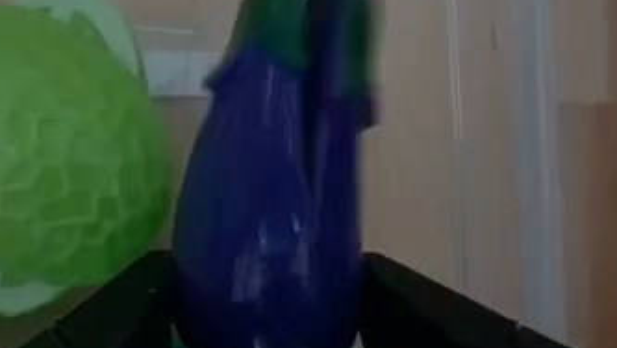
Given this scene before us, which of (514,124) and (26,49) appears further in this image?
(514,124)

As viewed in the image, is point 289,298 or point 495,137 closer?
point 289,298

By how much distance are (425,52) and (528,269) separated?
0.253ft

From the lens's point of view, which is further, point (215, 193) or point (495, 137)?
point (495, 137)

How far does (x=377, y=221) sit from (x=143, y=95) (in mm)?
91

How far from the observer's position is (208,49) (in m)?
0.161

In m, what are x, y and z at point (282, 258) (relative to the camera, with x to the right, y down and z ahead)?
(-0.004, 0.012, 0.087)

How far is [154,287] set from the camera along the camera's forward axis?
0.086 meters

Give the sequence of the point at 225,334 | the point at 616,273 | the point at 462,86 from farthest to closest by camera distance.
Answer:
1. the point at 616,273
2. the point at 462,86
3. the point at 225,334

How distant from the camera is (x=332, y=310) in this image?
9.1 cm

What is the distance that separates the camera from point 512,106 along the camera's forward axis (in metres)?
0.205

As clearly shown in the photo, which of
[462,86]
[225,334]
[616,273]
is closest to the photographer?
[225,334]

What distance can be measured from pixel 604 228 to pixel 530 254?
32 mm

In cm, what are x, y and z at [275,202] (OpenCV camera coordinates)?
(-0.5, 0.4, 8.9)

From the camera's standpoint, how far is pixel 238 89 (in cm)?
9.6

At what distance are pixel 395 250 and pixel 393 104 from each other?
0.143 ft

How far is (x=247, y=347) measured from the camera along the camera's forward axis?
8.6cm

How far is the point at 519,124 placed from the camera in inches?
8.09

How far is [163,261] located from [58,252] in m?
0.019

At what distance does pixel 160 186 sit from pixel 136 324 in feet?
0.126

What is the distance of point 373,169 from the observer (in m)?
0.182

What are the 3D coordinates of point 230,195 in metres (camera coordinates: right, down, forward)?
(-0.012, 0.003, 0.090)

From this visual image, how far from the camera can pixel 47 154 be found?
0.096 meters
